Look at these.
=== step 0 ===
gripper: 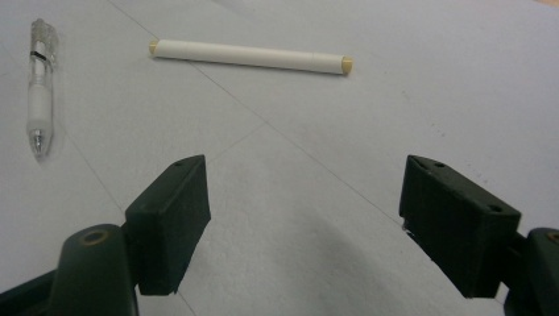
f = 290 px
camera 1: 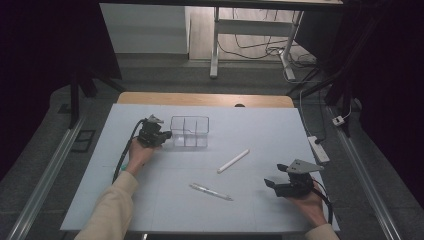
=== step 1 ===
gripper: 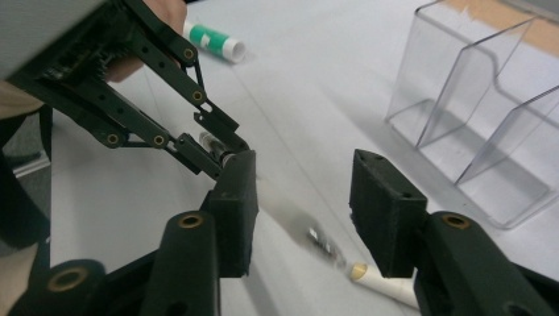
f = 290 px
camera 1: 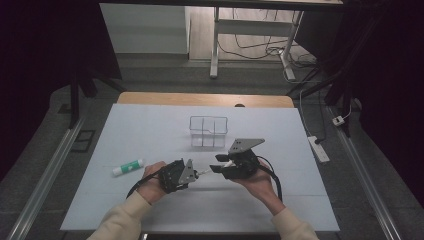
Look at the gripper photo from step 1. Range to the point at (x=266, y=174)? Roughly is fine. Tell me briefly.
Roughly 24 cm.
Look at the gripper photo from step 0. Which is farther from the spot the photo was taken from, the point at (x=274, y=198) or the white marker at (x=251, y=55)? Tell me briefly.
I'd go with the white marker at (x=251, y=55).
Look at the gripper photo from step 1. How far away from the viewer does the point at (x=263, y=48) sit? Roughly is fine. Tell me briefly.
It's about 35 cm away.
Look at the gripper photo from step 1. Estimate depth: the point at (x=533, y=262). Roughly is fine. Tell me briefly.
Maybe 18 cm.
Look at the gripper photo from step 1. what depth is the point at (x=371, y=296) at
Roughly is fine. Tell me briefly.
18 cm or so.
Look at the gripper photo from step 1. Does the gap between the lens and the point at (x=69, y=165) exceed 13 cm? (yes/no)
yes
